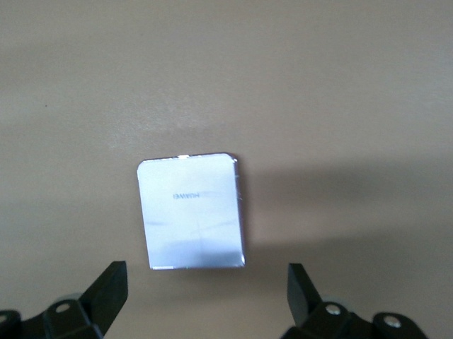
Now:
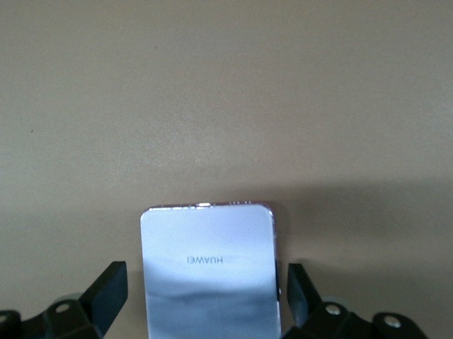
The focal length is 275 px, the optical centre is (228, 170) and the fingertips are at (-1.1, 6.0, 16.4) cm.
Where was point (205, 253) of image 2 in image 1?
[186, 191]
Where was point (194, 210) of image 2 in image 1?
[176, 160]
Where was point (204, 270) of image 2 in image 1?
[186, 203]
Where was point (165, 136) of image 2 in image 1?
[153, 106]
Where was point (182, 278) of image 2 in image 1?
[170, 210]
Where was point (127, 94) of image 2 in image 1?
[121, 73]
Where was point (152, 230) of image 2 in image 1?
[146, 176]
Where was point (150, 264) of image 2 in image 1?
[146, 201]
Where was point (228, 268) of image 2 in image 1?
[203, 201]
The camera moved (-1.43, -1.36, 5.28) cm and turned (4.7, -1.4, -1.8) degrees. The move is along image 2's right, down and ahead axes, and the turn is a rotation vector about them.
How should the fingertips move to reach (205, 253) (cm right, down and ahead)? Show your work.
In image 1: (186, 191)
Lens distortion: small
Without the rotation = (186, 191) rotated by (-4.7, 1.4, 1.8) degrees = (191, 213)
Disparity in y = 213 - 253 = -40 px
Pixels from centre = 213 - 170 = 43 px
Depth = (focal length * move down - pixels from centre * move ahead) / disparity = (275 * (-1.36) - 43 * 5.28) / (-40) = (-374 - 227.04) / (-40) = -601.04 / (-40) = 15.0 cm
Right of the camera = (x - centre x) * depth / focal length = (205 - 228) * 15.0 / 275 = -1.3 cm
Down from the camera = (y - centre y) * depth / focal length = (253 - 170) * 15.0 / 275 = 4.5 cm
Offset = (right, down, depth) - fingertips = (-1.3, 4.5, 15.0) - (-1.1, 6.0, 16.4) = (-0.2, -1.5, -1.4) cm
Is that point where the fingertips would close? maybe
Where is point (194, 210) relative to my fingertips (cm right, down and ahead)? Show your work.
In image 1: (176, 160)
Lens distortion: small
Without the rotation = (176, 160) rotated by (-4.7, 1.4, 1.8) degrees = (183, 181)
Disparity in y = 181 - 210 = -29 px
Pixels from centre = 181 - 170 = 11 px
Depth = (focal length * move down - pixels from centre * move ahead) / disparity = (275 * (-1.36) - 11 * 5.28) / (-29) = (-374 - 58.08) / (-29) = -432.08 / (-29) = 14.9 cm
Right of the camera = (x - centre x) * depth / focal length = (194 - 228) * 14.9 / 275 = -1.8 cm
Down from the camera = (y - centre y) * depth / focal length = (210 - 170) * 14.9 / 275 = 2.2 cm
Offset = (right, down, depth) - fingertips = (-1.8, 2.2, 14.9) - (-1.1, 6.0, 16.4) = (-0.7, -3.8, -1.5) cm
Is that point where the fingertips would close? no
